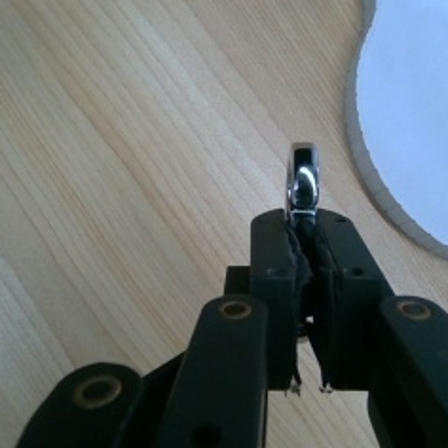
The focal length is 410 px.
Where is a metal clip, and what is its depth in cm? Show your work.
Position in the image: (304, 160)
Edges: (301, 217), (304, 143)
Apparent span = sqrt((304 - 301)**2 + (217 - 143)**2) = 74 px
Real span ~ 1.8 cm
Distance = focal length * real span / apparent span = 410 * 1.8 / 74 = 10.0 cm
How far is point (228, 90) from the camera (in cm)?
20.9
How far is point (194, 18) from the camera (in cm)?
21.2
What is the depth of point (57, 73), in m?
0.20
